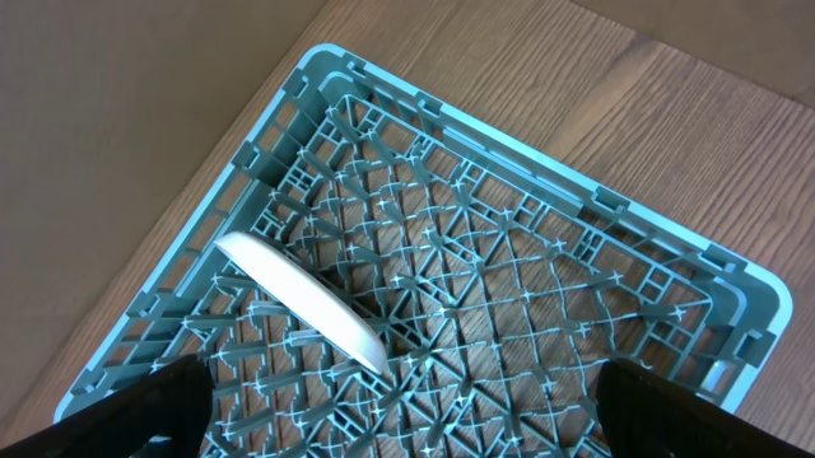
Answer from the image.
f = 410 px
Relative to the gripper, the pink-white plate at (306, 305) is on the left.
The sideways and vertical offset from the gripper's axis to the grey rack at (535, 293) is 14 cm to the right and 17 cm down.
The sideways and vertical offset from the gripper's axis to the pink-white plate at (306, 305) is 8 cm to the left and 12 cm down.
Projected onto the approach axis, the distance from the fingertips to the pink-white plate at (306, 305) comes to 20 cm.
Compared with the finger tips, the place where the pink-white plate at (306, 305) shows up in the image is higher.
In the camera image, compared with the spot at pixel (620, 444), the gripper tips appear higher.
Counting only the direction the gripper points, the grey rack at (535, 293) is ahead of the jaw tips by 29 cm.
